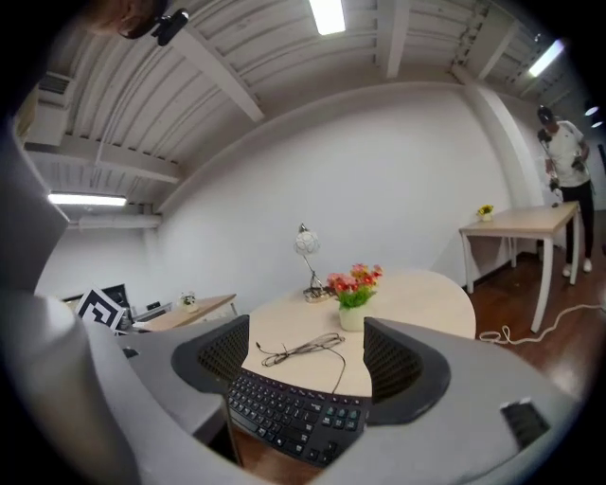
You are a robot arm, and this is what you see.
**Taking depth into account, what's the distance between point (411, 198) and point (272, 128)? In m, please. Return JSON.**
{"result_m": 1.8}

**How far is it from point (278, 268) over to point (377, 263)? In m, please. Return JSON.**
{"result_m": 1.1}

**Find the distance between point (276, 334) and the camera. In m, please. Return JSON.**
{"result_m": 0.5}

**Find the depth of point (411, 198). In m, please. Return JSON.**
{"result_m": 1.2}

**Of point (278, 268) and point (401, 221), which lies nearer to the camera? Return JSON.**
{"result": "point (401, 221)"}

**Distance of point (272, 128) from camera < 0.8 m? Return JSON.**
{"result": false}

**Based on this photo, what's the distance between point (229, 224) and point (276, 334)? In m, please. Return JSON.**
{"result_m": 1.6}

